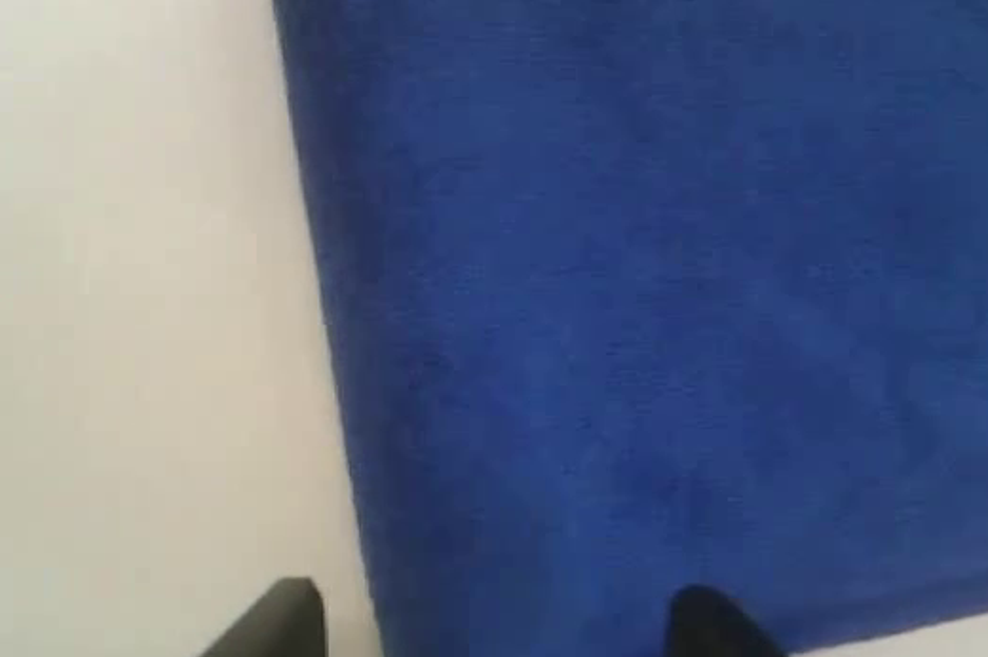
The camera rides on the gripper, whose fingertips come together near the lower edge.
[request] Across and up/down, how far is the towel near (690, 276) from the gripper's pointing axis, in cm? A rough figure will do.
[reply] 3 centimeters to the right; 4 centimeters up
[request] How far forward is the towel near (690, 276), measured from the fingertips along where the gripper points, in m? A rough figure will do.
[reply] 0.05 meters
